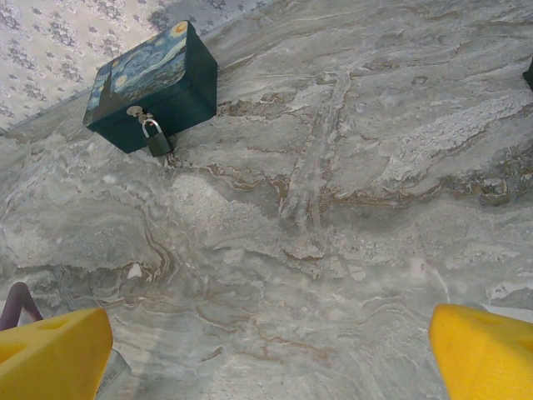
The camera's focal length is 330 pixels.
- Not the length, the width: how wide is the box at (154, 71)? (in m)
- 0.20 metres
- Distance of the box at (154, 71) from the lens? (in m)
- 0.42 metres
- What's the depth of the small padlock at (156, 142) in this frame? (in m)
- 0.44 metres
